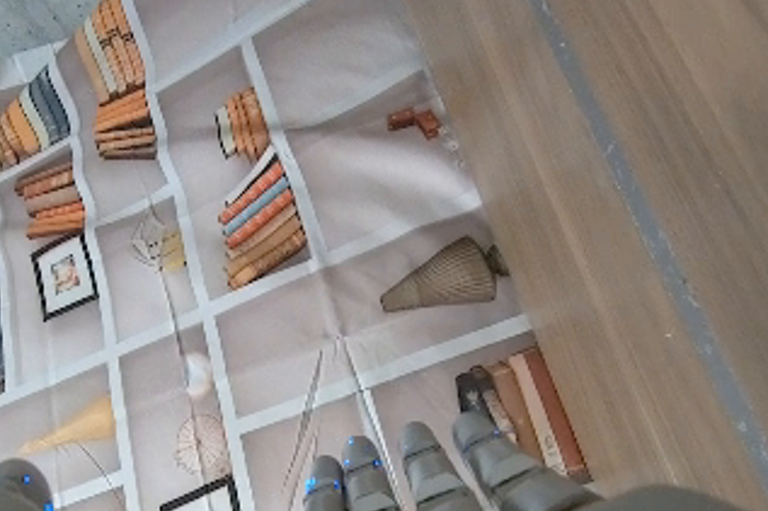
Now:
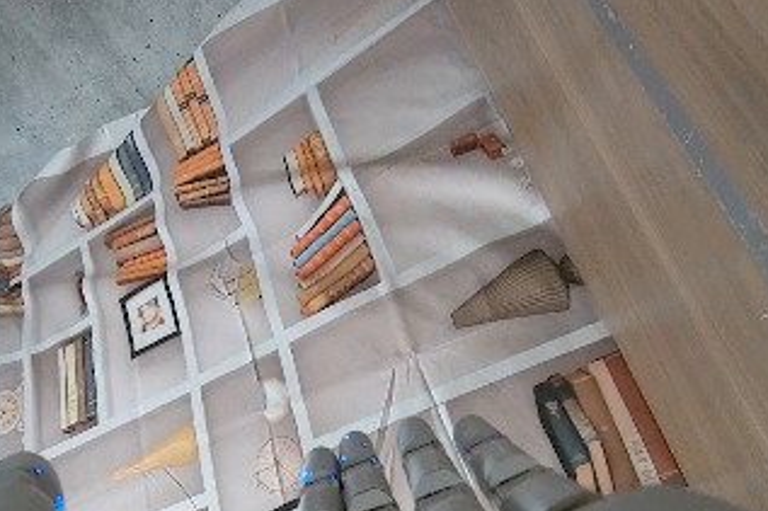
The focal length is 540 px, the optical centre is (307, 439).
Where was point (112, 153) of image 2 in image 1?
[24, 88]
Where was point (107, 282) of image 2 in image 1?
[17, 233]
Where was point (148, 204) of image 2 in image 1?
[65, 150]
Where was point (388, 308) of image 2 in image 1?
[318, 286]
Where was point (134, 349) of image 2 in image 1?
[46, 311]
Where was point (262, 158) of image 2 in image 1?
[192, 111]
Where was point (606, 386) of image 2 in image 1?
[524, 380]
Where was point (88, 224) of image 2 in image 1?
out of view
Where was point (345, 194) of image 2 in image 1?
[277, 160]
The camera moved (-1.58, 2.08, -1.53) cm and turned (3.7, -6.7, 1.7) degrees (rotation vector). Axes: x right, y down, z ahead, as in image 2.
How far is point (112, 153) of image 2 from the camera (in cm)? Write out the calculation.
Same point in image 1: (24, 88)
Lens distortion: small, but non-square pixels can throw off triangulation
Estimated depth: about 93.6 cm
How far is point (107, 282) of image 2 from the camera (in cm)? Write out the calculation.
Same point in image 1: (17, 233)
Lens distortion: small, but non-square pixels can throw off triangulation
Estimated depth: about 89.7 cm
